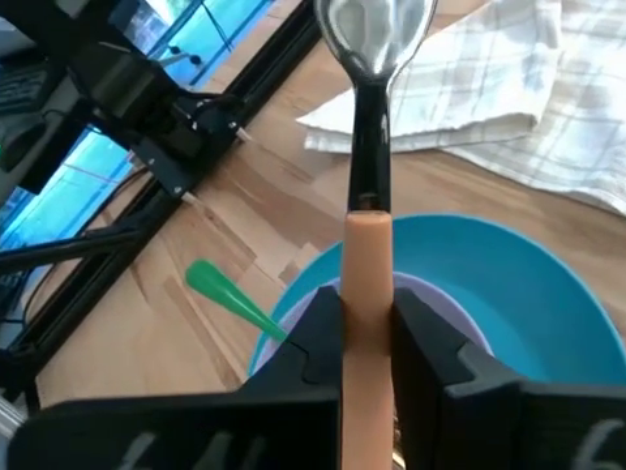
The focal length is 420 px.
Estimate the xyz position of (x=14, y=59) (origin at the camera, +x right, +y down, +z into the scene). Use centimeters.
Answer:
(-73.4, -43.3, 106.0)

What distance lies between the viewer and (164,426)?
3.6 centimetres

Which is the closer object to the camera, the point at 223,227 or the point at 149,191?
the point at 223,227

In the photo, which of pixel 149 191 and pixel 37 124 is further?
pixel 37 124

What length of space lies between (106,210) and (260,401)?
2.313 ft

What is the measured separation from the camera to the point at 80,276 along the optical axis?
22.79 inches

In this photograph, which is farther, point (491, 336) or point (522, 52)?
point (522, 52)

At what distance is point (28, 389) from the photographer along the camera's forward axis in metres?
0.56

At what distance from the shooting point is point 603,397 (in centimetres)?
3.5

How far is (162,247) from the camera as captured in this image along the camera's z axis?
0.54 meters

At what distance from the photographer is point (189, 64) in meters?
2.91

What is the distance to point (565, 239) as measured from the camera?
0.28 metres

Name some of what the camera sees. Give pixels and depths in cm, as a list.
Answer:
- fork (368,157): 10.2 cm

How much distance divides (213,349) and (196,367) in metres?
0.02

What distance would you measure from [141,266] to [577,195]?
0.48 metres

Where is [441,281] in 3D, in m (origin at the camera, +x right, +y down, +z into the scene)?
(0.095, 0.034, 0.308)

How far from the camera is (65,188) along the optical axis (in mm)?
3061

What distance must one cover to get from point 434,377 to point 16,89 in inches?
46.86
